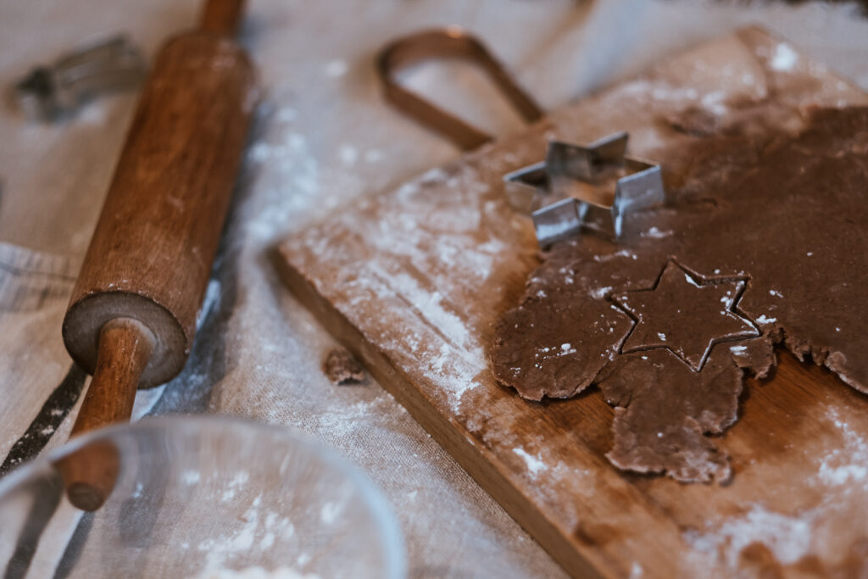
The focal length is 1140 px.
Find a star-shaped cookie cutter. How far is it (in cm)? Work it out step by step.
Location: (583, 208)
Edge pixels: (509, 201), (661, 176)
Size in the image = sqrt((661 - 509)**2 + (201 - 176)**2) = 154 px
Actual size ~ 6.5 cm
Distance from the camera = focal length * actual size / size in the image = 1140 * 6.5 / 154 = 48.1 cm
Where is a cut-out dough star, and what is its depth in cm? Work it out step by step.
Location: (685, 314)
Edge pixels: (619, 305), (746, 318)
Size in the image = sqrt((746 - 619)**2 + (318 - 305)**2) = 128 px
Actual size ~ 4.8 cm
Distance from the camera = focal length * actual size / size in the image = 1140 * 4.8 / 128 = 42.8 cm
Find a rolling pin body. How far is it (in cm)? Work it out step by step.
Location: (168, 205)
Edge pixels: (133, 389), (219, 35)
Size in the image = sqrt((219 - 133)**2 + (389 - 35)**2) = 364 px
Actual size ~ 15.0 cm
Distance from the camera = focal length * actual size / size in the image = 1140 * 15.0 / 364 = 47.0 cm
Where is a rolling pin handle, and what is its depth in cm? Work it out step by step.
Location: (106, 409)
Edge pixels: (80, 507), (132, 320)
Size in the image = sqrt((132 - 80)**2 + (507 - 320)**2) = 194 px
Actual size ~ 6.9 cm
Distance from the camera = focal length * actual size / size in the image = 1140 * 6.9 / 194 = 40.5 cm
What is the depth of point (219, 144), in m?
0.503
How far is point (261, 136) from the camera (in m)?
0.574
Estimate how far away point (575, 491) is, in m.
0.395
